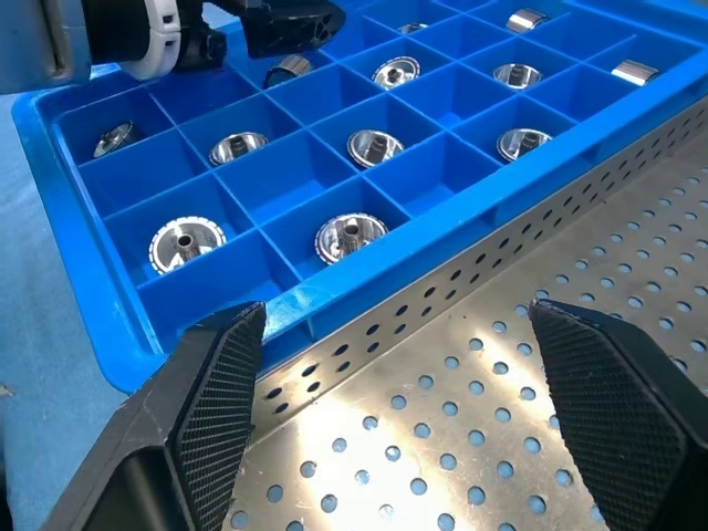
**distance from camera to point column 295, row 419 in millimetres? A rough figure will do.**
188

**Where along the depth axis is point column 225, row 194, counting from the camera in millimetres? A rough figure will do.**
217

**Point column 324, row 448 vs point column 178, row 361, which is nearer the lens?**
point column 178, row 361

**How much larger is the depth of point column 637, row 18 than that of point column 123, row 353 in millimetres? A rough figure will do.**
139

**What distance is point column 678, row 382 from the camera at in millimetres? A rough figure will do.**
66

**Work out how far point column 637, row 18 is from point column 123, row 353. Use millimetres. A rough figure will do.**
349

